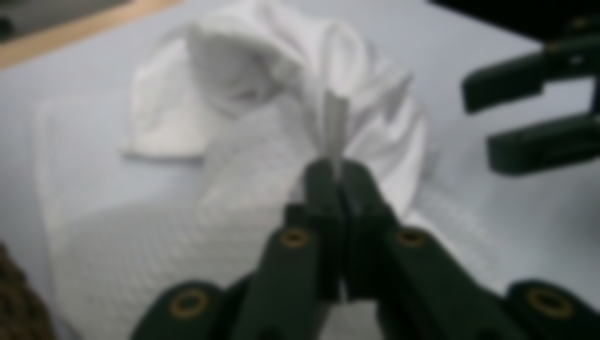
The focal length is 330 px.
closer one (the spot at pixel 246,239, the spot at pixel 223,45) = The spot at pixel 246,239.
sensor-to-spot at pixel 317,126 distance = 14 centimetres.
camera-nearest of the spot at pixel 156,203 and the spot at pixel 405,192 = The spot at pixel 405,192.
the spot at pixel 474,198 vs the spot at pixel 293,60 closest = The spot at pixel 293,60.
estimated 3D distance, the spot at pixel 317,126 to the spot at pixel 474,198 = 15 centimetres.
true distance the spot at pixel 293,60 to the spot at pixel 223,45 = 6 centimetres.
